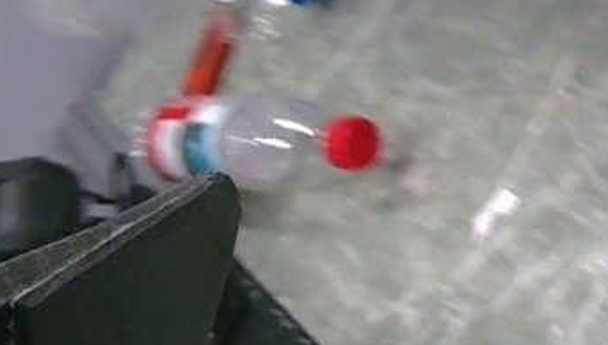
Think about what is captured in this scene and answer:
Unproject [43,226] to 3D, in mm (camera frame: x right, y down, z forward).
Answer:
(-151, 30, 515)

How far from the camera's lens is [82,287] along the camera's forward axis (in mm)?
105

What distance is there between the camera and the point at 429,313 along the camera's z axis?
0.42 m

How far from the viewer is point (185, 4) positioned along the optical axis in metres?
0.75

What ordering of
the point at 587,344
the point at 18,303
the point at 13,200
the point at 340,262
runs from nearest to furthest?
the point at 18,303 → the point at 587,344 → the point at 340,262 → the point at 13,200

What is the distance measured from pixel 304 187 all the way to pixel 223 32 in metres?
0.18

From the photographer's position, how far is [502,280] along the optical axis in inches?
15.26

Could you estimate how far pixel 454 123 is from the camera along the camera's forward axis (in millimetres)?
444

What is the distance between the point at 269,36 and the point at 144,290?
0.52m

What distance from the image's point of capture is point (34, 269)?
0.11m

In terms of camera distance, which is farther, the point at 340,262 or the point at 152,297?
the point at 340,262

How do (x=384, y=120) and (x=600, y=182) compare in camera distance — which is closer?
(x=600, y=182)

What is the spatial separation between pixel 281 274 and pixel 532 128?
20.1 cm

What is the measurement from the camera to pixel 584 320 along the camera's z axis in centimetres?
34.6

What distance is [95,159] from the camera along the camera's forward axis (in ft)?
2.54

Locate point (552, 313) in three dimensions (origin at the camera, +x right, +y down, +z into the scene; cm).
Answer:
(11.7, 6.8, 36.0)

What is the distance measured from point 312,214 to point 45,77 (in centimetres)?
40.6

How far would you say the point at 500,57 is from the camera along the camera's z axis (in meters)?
0.43

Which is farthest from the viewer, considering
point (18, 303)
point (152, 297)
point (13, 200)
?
point (13, 200)

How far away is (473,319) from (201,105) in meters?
0.25

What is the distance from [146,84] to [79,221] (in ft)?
0.79

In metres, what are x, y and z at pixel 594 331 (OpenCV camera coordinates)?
(0.131, 0.074, 0.340)
